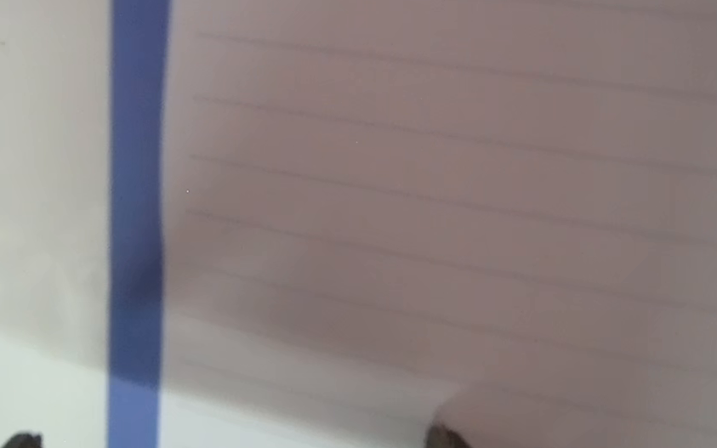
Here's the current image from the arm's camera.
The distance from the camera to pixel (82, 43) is 8.6 centimeters.
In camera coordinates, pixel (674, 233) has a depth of 9.7 centimeters.
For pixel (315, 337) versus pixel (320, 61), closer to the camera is pixel (320, 61).
